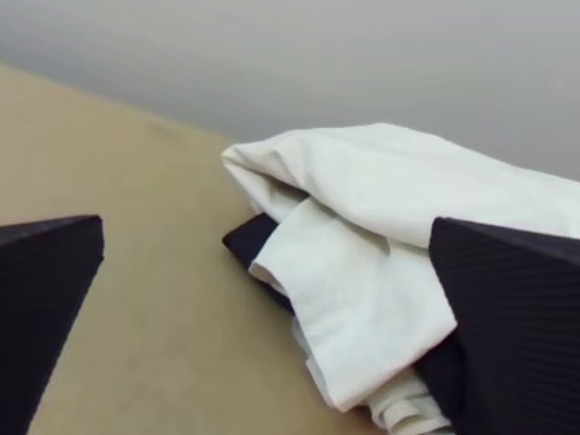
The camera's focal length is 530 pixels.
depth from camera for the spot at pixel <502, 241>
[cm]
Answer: That's 8.1cm.
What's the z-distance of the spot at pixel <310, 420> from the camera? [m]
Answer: It's roughly 0.270m from the lens.
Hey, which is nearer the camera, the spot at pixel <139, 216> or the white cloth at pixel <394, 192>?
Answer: Should be the white cloth at pixel <394, 192>.
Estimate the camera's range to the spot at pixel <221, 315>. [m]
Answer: About 0.320m from the camera.
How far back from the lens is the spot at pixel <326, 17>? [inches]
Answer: Depth: 22.6in.
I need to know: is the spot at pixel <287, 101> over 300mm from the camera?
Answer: Yes.
